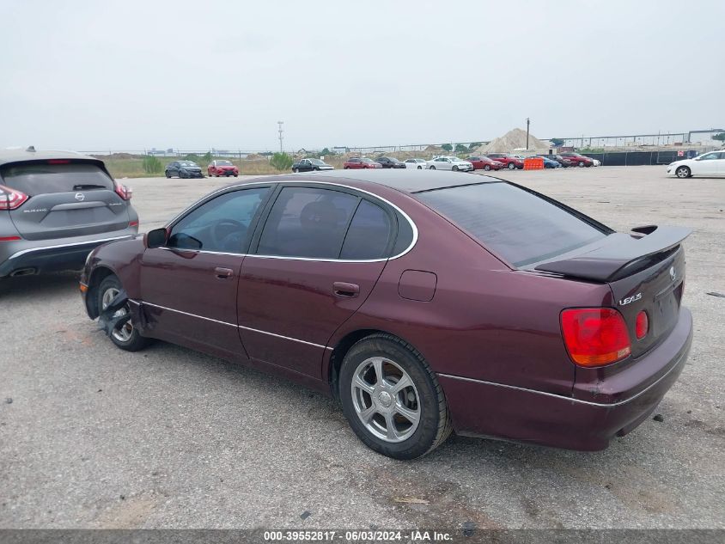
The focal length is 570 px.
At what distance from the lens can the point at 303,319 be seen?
336cm

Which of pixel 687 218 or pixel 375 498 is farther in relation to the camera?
pixel 687 218

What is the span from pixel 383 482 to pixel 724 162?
99.8 feet

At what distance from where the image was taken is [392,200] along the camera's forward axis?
3.21 meters

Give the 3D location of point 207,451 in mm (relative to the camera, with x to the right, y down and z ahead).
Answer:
(-882, 1021, 3271)

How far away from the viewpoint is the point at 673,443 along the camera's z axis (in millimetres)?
3234

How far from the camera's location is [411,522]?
262cm

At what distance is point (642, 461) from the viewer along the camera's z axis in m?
3.07

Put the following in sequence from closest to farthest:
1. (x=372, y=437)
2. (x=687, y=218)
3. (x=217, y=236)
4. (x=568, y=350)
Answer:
1. (x=568, y=350)
2. (x=372, y=437)
3. (x=217, y=236)
4. (x=687, y=218)

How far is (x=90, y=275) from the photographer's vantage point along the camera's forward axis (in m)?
5.09

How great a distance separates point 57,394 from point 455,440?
2798 mm

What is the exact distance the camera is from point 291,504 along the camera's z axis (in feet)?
9.11

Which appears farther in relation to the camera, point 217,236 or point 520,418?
point 217,236

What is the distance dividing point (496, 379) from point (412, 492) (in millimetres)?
726

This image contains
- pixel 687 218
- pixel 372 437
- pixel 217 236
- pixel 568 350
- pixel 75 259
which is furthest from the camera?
pixel 687 218

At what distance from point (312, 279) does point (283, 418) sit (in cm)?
97

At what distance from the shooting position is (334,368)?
3369mm

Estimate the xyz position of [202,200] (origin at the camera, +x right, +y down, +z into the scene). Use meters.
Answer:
(-1.19, -0.53, 4.28)

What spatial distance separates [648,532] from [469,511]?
0.77 metres

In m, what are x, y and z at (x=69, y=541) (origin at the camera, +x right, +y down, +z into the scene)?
(-1.30, 1.19, 2.54)

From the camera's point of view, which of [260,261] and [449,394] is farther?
[260,261]

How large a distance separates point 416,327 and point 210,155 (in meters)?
74.2

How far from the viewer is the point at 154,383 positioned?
4218mm
